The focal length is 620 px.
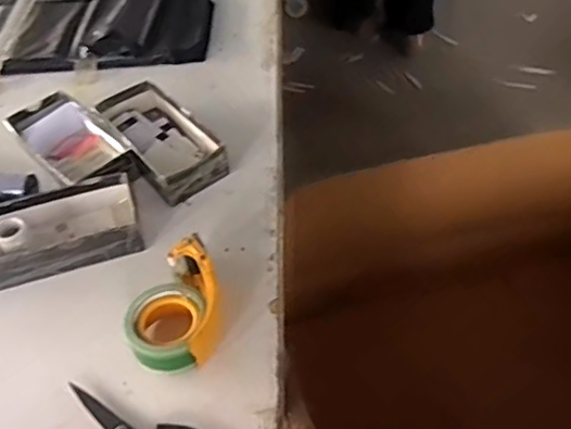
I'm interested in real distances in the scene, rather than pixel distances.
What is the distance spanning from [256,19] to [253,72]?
19.3 centimetres

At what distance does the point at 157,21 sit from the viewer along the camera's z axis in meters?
1.199

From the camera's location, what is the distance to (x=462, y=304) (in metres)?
1.614

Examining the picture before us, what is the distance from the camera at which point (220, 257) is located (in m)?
0.804

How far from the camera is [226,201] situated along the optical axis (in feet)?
2.888

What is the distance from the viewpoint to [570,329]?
5.010 ft

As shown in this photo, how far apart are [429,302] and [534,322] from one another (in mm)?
263

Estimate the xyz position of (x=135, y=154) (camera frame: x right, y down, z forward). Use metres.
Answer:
(-0.217, -0.086, 0.889)

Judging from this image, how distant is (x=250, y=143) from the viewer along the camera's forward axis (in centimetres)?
95.5

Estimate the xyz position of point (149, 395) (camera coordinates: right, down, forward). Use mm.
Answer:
(-150, 200, 680)

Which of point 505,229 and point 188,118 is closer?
point 188,118

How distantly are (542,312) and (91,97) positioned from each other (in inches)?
46.38

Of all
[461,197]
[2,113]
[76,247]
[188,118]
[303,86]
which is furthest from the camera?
[303,86]

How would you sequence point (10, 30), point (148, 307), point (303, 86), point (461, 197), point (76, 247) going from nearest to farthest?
point (148, 307), point (76, 247), point (10, 30), point (461, 197), point (303, 86)

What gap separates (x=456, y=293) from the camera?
63.62 inches

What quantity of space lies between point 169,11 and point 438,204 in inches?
31.36

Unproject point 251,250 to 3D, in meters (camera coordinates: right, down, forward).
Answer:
(-0.045, 0.047, 0.811)

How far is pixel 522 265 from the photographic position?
60.75 inches

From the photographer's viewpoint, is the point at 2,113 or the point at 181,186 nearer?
the point at 181,186

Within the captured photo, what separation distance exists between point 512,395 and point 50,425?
1257mm

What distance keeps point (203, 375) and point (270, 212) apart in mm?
256

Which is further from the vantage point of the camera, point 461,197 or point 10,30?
point 461,197

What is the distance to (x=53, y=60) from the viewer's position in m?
1.137
